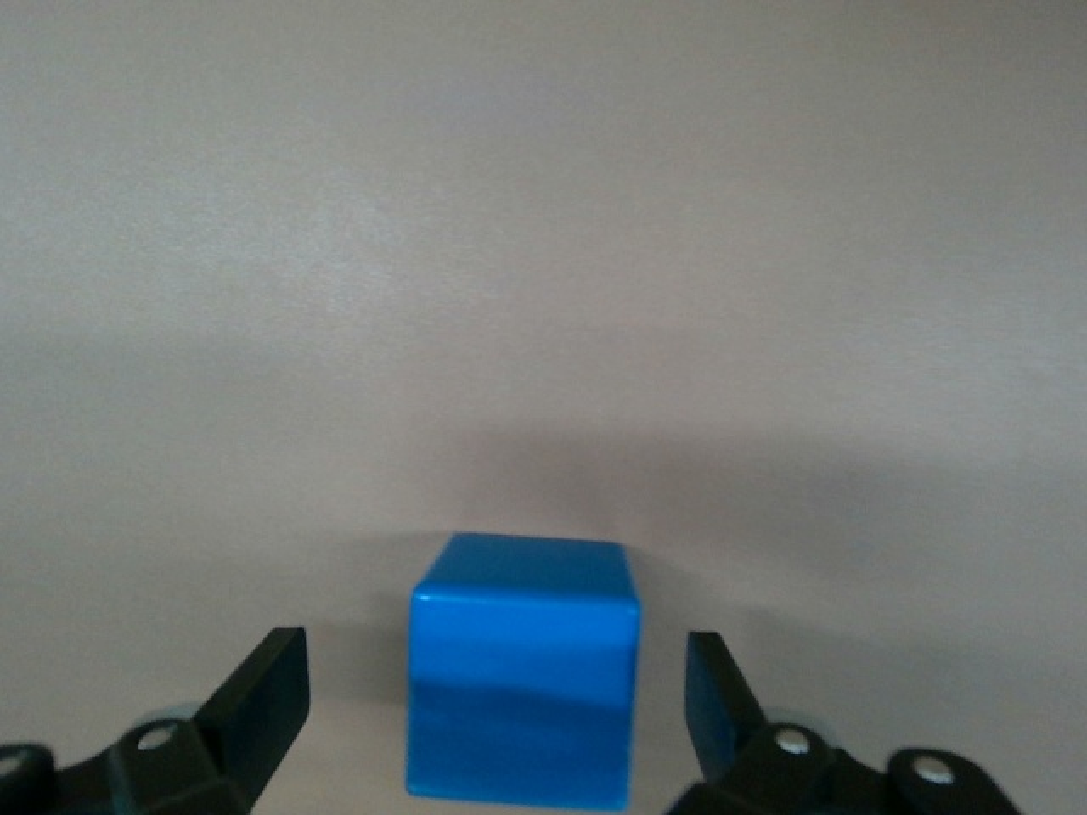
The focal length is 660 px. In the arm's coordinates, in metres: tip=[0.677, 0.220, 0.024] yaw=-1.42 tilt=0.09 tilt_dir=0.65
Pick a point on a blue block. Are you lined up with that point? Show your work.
Blue block: at (522, 668)
Spot straight below the gripper: (504, 649)
Gap right in the image ~ 0.006 m
Gap up in the image ~ 0.003 m
Image right, in the arm's axes = (cos(yaw), sin(yaw)) = (cos(-1.42), sin(-1.42)) = (0.150, -0.989)
Image up, in the arm's axes = (-sin(yaw), cos(yaw)) = (0.989, 0.150)
Move = gap right * image right + gap up * image up = 0.006 * (0.150, -0.989) + 0.003 * (0.989, 0.150) = (0.004, -0.005) m
Target = tip + move = (0.677, 0.220) + (0.004, -0.005) = (0.681, 0.215) m
Length of the move = sqrt(0.004**2 + (-0.005)**2) = 0.006 m
Lined up (within 0.02 m)? 0.006 < 0.02, so yes
